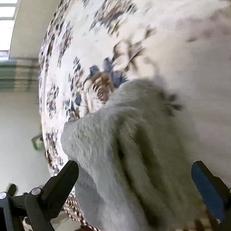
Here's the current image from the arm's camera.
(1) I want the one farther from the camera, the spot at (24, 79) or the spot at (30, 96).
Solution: The spot at (30, 96)
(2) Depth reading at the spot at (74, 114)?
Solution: 1.4 feet
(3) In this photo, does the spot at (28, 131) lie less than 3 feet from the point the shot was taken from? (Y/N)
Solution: N
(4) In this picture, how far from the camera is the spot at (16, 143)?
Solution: 5.4 feet
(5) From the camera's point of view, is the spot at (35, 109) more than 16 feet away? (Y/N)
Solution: N
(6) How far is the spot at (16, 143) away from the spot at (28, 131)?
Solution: 0.9 feet
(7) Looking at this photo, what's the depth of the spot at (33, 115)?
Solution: 6.6 feet
